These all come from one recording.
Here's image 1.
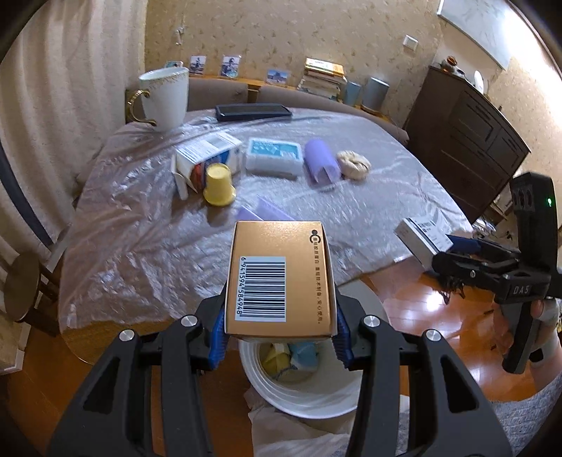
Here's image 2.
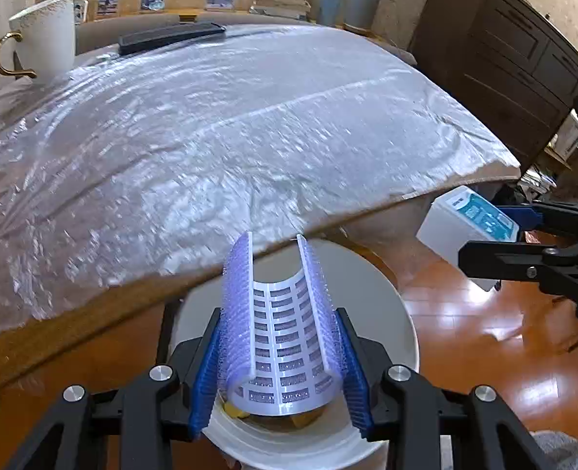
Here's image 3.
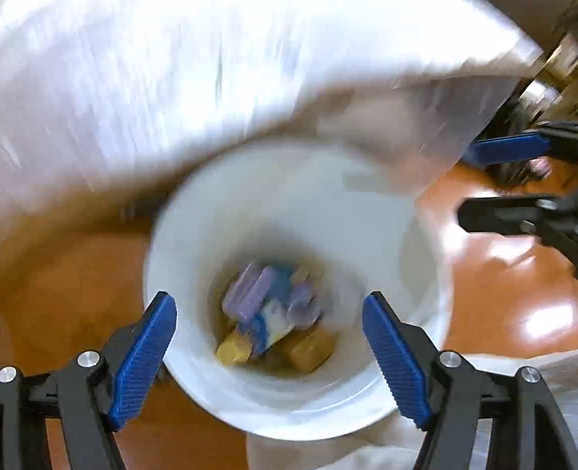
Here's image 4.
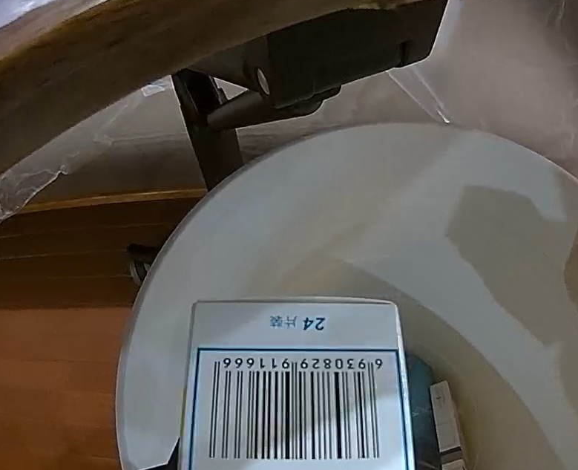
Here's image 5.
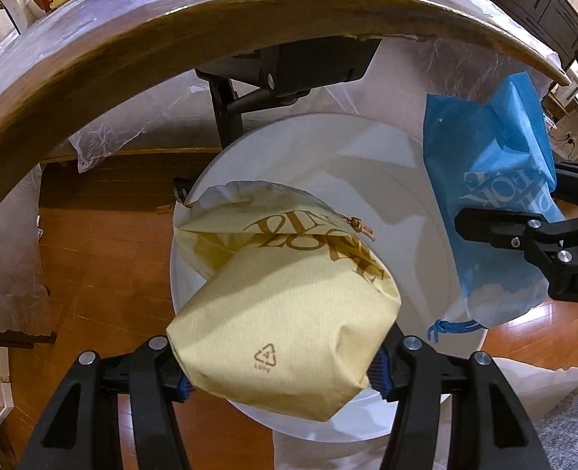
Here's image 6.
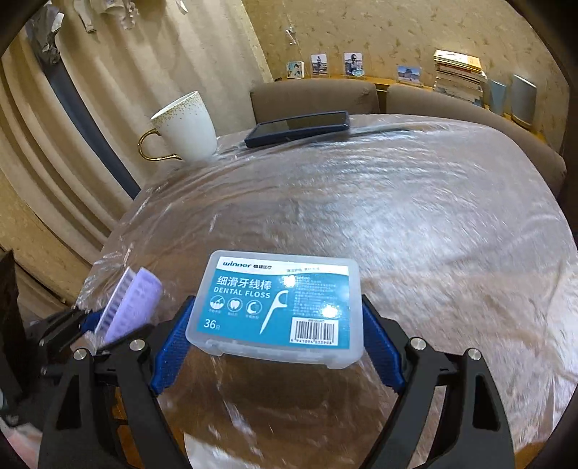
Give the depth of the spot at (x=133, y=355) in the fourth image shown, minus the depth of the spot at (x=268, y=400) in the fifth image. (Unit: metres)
0.084m.
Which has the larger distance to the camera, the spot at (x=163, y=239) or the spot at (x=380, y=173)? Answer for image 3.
The spot at (x=380, y=173).
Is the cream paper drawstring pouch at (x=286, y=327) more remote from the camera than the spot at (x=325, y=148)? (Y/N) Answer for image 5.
N.
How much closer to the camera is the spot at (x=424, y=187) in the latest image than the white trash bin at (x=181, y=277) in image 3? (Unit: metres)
0.074m.
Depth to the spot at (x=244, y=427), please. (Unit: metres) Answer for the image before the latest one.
0.646m.
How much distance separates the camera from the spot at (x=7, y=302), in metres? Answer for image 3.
0.555m.
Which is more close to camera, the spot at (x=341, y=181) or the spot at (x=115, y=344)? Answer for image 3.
The spot at (x=115, y=344).
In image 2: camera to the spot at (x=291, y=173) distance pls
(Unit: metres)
0.211m.
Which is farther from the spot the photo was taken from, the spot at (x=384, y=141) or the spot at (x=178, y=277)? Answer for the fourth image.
The spot at (x=384, y=141).
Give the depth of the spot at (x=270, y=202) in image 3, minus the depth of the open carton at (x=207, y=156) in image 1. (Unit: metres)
0.119m.
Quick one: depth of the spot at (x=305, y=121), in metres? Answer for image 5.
0.185m.
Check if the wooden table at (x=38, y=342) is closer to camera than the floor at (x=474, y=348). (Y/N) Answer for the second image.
Y.
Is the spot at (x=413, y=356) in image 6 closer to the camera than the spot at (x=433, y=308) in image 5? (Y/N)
Y.
